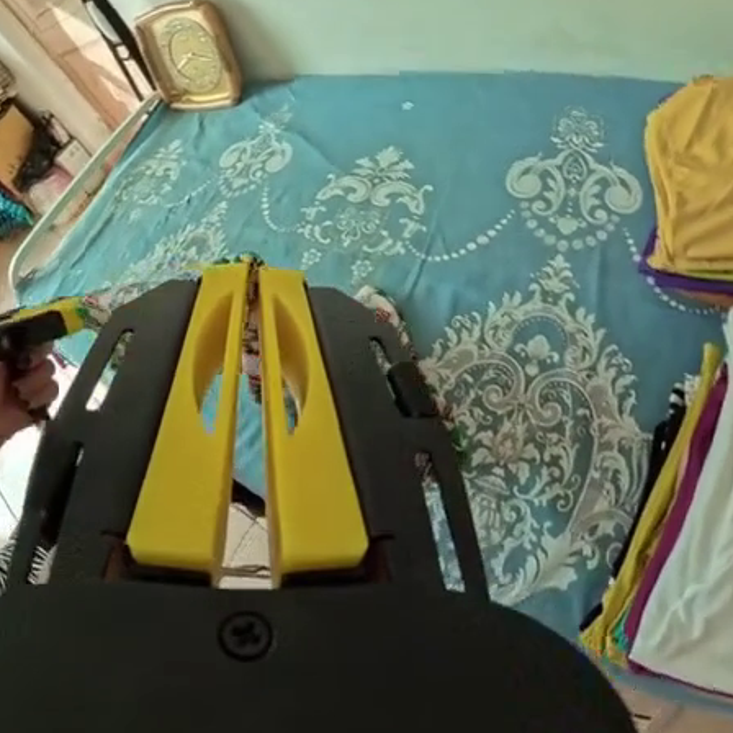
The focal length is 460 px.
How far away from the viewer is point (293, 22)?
1049mm

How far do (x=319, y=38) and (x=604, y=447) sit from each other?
3.980ft

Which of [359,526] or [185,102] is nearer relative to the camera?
[359,526]

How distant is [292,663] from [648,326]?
756 millimetres

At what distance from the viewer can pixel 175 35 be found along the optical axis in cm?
113.9

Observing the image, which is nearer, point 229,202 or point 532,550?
point 532,550

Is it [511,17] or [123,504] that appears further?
[511,17]

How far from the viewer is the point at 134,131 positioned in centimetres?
138.5

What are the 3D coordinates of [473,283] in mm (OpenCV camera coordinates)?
(187, -136, 781)

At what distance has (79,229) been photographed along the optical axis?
1.129m

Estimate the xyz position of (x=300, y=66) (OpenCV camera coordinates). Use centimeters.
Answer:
(-16.7, -92.0, 120.7)

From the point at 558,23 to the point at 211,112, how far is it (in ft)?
3.671

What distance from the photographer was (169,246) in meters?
1.087

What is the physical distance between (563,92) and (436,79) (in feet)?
1.093

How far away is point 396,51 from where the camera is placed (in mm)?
1043

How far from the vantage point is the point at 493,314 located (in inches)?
29.38

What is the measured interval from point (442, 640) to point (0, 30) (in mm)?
2936

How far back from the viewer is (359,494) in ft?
0.240

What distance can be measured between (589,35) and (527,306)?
26.05 inches

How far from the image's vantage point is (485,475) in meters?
0.646

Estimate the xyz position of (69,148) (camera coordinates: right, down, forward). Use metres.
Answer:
(-1.864, -1.372, 2.262)

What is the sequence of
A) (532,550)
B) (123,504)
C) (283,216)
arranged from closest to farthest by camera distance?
(123,504), (532,550), (283,216)

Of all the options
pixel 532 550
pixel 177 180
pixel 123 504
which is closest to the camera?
pixel 123 504
